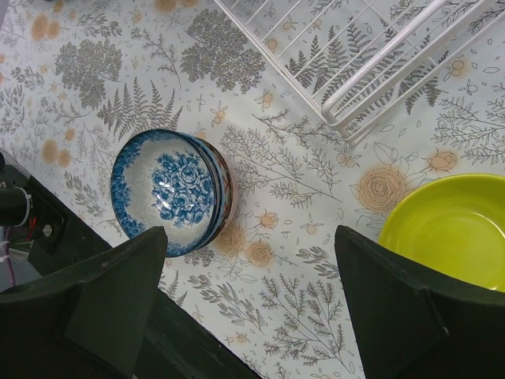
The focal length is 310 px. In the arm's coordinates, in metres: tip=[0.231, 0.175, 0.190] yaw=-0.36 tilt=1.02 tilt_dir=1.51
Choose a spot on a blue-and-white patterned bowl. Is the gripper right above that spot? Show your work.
Blue-and-white patterned bowl: at (162, 181)
Going straight down, the gripper lands at: (327, 224)
Error right in the image ≈ -0.164 m
Error up in the image ≈ 0.045 m
Image right, in the arm's axes = (cos(yaw), sin(yaw)) = (cos(-0.36), sin(-0.36)) = (0.936, -0.352)
Image up, in the arm's axes = (-sin(yaw), cos(yaw)) = (0.352, 0.936)
Move = error right × image right + error up × image up = -0.164 × (0.936, -0.352) + 0.045 × (0.352, 0.936) = (-0.138, 0.100) m
Target = tip + move = (0.231, 0.175) + (-0.138, 0.100) = (0.093, 0.275) m
Length of the move = √((-0.138)² + 0.100²) = 0.170 m
Lined up (within 0.02 m)? 0.170 ≥ 0.02, so no
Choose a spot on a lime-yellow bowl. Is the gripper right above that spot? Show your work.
Lime-yellow bowl: at (447, 227)
Going straight down, the gripper lands at: (327, 224)
Error right in the image ≈ 0.099 m
Error up in the image ≈ 0.001 m
Image right, in the arm's axes = (cos(yaw), sin(yaw)) = (cos(-0.36), sin(-0.36)) = (0.936, -0.352)
Image up, in the arm's axes = (-sin(yaw), cos(yaw)) = (0.352, 0.936)
Move = error right × image right + error up × image up = 0.099 × (0.936, -0.352) + 0.001 × (0.352, 0.936) = (0.093, -0.034) m
Target = tip + move = (0.231, 0.175) + (0.093, -0.034) = (0.324, 0.141) m
Length of the move = √(0.093² + (-0.034)²) = 0.099 m
Lined up (within 0.02 m)? 0.099 ≥ 0.02, so no
